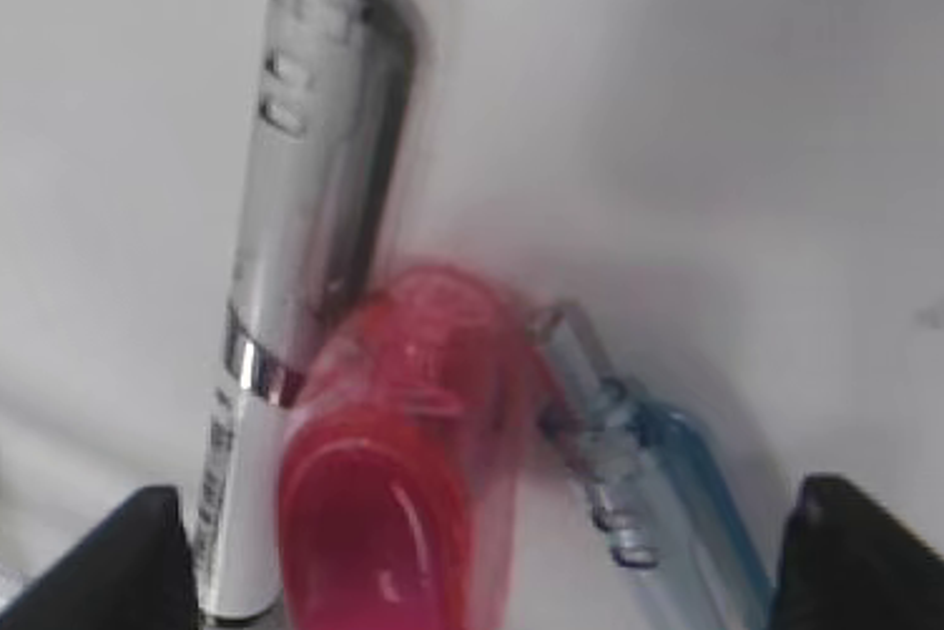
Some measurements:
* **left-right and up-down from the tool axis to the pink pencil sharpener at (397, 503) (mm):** left: 7; up: 6
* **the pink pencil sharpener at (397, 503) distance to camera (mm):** 113
